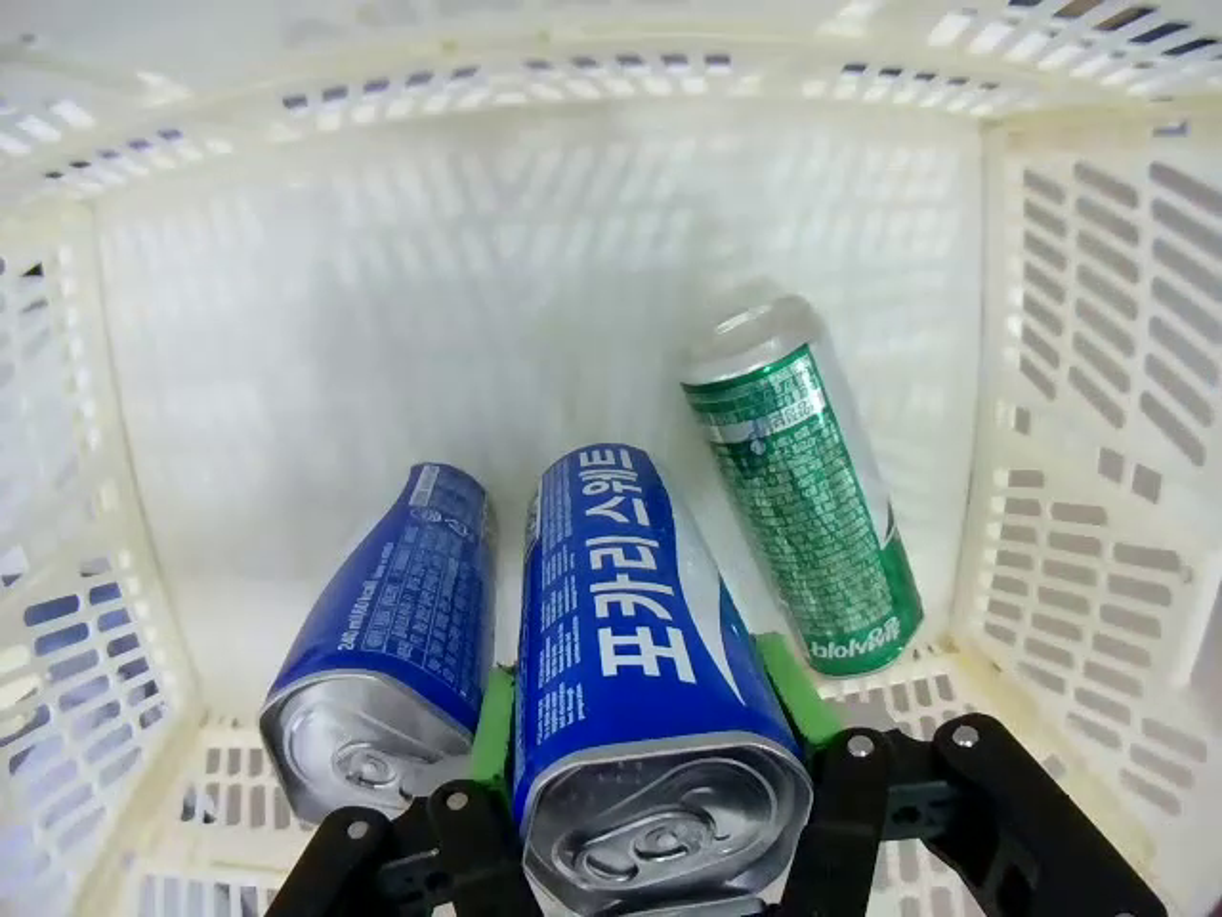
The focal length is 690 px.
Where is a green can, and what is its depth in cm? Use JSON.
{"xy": [800, 495], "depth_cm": 21.6}
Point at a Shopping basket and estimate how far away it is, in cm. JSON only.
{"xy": [1070, 478], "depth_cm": 21.0}
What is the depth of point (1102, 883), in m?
0.062
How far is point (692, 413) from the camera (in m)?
0.250
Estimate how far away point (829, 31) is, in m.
0.126
